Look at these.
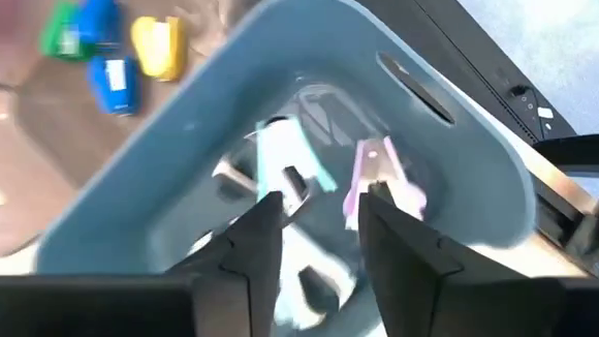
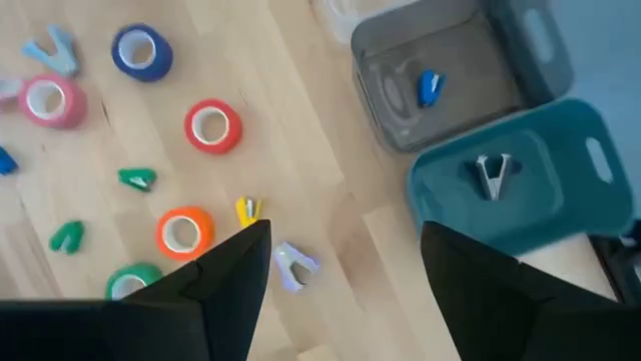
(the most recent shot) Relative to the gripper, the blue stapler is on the right.
